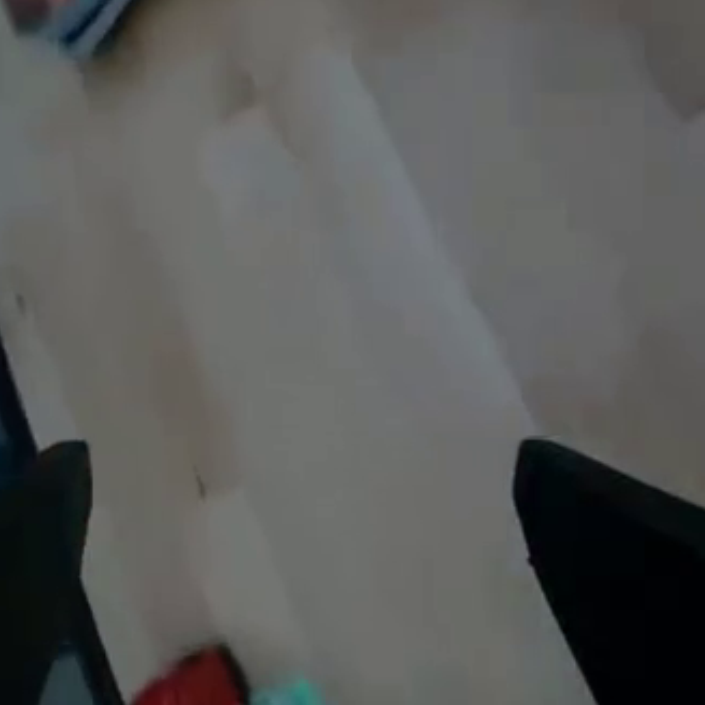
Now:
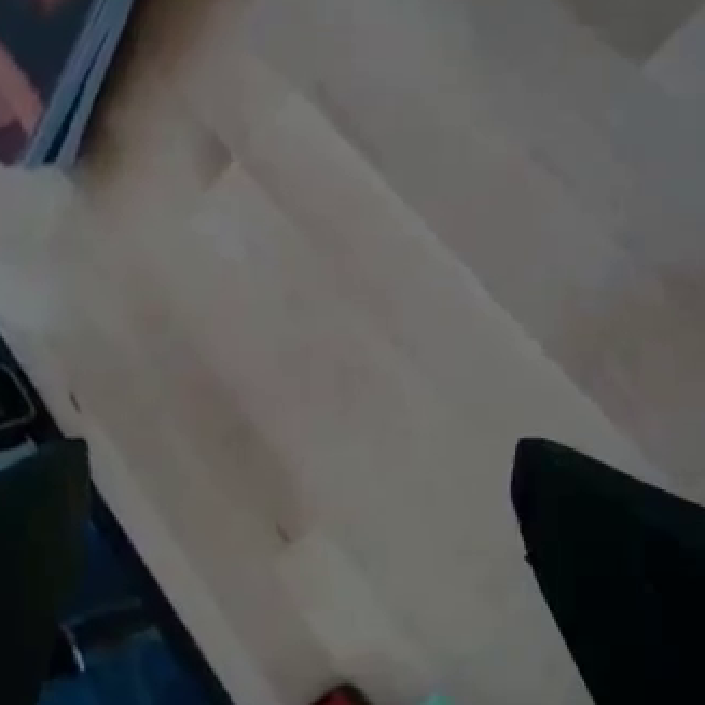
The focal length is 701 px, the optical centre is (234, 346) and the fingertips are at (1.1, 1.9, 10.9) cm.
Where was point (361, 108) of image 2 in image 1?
[399, 82]
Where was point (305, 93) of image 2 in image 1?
[342, 49]
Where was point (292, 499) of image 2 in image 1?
[218, 455]
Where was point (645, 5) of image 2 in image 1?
[704, 62]
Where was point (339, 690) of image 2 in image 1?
[213, 649]
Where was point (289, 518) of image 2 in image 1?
[211, 473]
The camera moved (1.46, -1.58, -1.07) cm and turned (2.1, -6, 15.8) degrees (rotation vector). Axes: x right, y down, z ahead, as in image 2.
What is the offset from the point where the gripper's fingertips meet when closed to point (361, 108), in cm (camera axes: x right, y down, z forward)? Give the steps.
Match in image 1: (399, 82)
Lens distortion: small
Corrected for the turn = (399, 82) rotated by (-2.1, 6, -15.8) degrees = (398, 59)
Disparity in y = 59 − 108 = -49 px
Pixels from centre = 59 − 346 = -287 px
Depth = (focal length × move down − pixels from centre × move ahead) / disparity = (701 × (-1.58) − (-287) × (-1.07)) / (-49) = (-1107.58 − 307.09) / (-49) = -1414.67 / (-49) = 28.9 cm
Right of the camera = (x − centre x) × depth / focal length = (361 − 234) × 28.9 / 701 = 5.2 cm
Down from the camera = (y − centre y) × depth / focal length = (108 − 346) × 28.9 / 701 = -9.8 cm
Offset = (right, down, depth) − fingertips = (5.2, -9.8, 28.9) − (1.1, 1.9, 10.9) = (4.1, -11.7, 18.0) cm
Is that point where the fingertips would close? no
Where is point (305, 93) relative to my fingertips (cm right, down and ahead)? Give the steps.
Match in image 1: (342, 49)
Lens distortion: small
Corrected for the turn = (342, 49) rotated by (-2.1, 6, -15.8) degrees = (333, 46)
Disparity in y = 46 − 93 = -47 px
Pixels from centre = 46 − 346 = -300 px
Depth = (focal length × move down − pixels from centre × move ahead) / disparity = (701 × (-1.58) − (-300) × (-1.07)) / (-47) = (-1107.58 − 321) / (-47) = -1428.58 / (-47) = 30.4 cm
Right of the camera = (x − centre x) × depth / focal length = (305 − 234) × 30.4 / 701 = 3.1 cm
Down from the camera = (y − centre y) × depth / focal length = (93 − 346) × 30.4 / 701 = -11.0 cm
Offset = (right, down, depth) − fingertips = (3.1, -11.0, 30.4) − (1.1, 1.9, 10.9) = (2.0, -12.9, 19.5) cm
Is that point where the fingertips would close? no
